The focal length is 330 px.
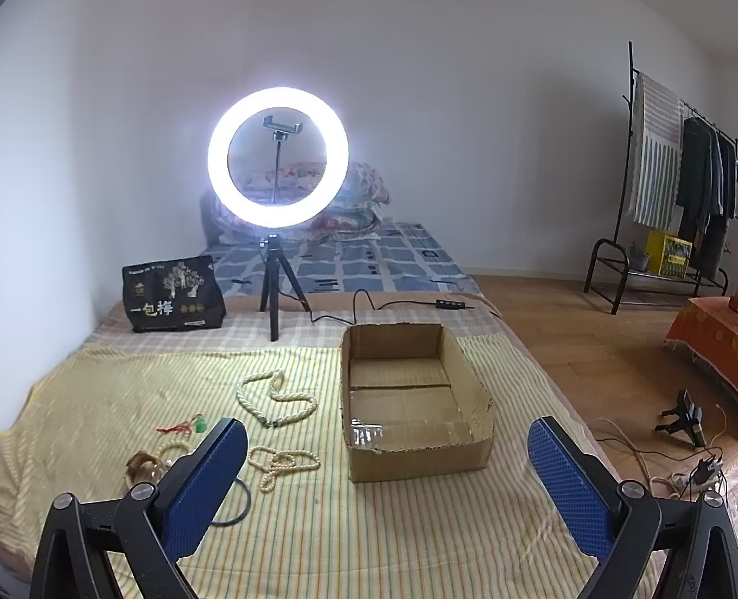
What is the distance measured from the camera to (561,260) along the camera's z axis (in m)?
1.975

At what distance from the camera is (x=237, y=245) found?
1.336 metres

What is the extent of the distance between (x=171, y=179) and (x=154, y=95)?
0.325 meters

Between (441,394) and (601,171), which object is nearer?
(441,394)

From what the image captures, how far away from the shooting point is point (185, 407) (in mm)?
433

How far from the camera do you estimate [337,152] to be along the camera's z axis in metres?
0.540

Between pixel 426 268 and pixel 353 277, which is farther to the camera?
pixel 426 268

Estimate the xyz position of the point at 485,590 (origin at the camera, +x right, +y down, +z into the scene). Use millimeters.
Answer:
(104, 267, 206)

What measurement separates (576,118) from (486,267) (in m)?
1.178

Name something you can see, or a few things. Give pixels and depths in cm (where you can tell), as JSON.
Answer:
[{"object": "ring light", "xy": [278, 159]}, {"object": "cardboard box", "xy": [476, 395], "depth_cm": 40.7}]

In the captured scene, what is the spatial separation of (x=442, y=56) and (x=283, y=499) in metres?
1.995

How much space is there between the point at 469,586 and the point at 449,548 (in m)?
0.048

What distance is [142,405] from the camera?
419mm

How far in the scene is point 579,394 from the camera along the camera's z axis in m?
0.938

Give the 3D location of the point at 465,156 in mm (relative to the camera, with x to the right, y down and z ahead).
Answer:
(531, -815, 1705)

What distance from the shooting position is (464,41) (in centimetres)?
140.2

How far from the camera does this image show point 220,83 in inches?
48.35

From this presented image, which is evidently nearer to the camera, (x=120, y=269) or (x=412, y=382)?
(x=412, y=382)
